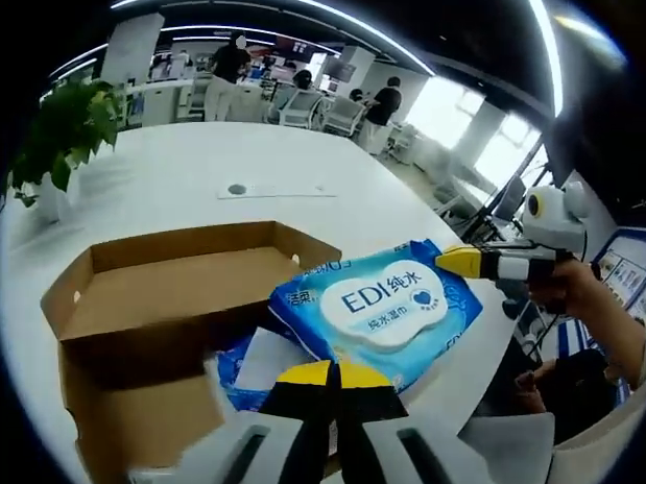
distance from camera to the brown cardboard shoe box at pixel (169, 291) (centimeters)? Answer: 17.6
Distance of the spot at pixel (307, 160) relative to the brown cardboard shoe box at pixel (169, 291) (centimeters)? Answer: 60.1
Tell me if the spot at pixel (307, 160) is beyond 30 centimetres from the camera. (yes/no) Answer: Yes
